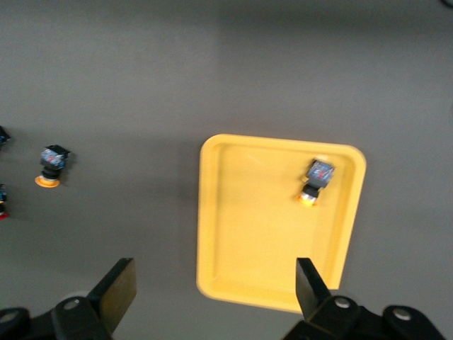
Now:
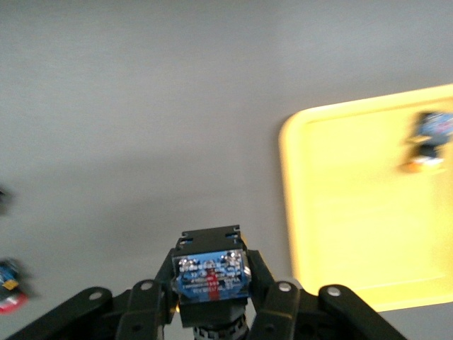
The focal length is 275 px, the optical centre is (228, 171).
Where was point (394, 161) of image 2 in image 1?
[289, 191]
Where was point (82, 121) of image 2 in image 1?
[73, 100]
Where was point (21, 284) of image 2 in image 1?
[10, 205]
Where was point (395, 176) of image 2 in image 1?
[288, 203]
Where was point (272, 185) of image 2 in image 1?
[195, 183]
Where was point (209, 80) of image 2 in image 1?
[164, 95]
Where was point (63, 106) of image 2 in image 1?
[63, 87]
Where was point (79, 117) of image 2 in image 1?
[72, 97]
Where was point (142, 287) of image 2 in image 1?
on the gripper
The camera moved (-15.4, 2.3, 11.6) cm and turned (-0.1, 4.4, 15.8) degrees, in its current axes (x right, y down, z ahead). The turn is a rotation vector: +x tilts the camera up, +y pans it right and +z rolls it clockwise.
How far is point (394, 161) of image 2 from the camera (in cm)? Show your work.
In image 1: (289, 191)
Lens distortion: small
Without the rotation = (289, 191) rotated by (0.1, -4.4, -15.8) degrees = (270, 176)
Shift in x = 270 - 394 = -124 px
Pixels from centre = 270 - 228 = 42 px
Depth = (focal length * move right - pixels from centre * move ahead) / shift = (275 * (-15.4) - 42 * 11.6) / (-124) = (-4235 - 487.2) / (-124) = -4722.2 / (-124) = 38.1 cm
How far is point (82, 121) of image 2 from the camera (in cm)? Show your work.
In image 1: (73, 100)
Lens distortion: small
Without the rotation = (73, 100) rotated by (0.1, -4.4, -15.8) degrees = (29, 146)
Shift in x = 29 - 82 = -53 px
Pixels from centre = 29 - 228 = -199 px
Depth = (focal length * move right - pixels from centre * move ahead) / shift = (275 * (-15.4) - (-199) * 11.6) / (-53) = (-4235 - (-2308.4)) / (-53) = -1926.6 / (-53) = 36.4 cm
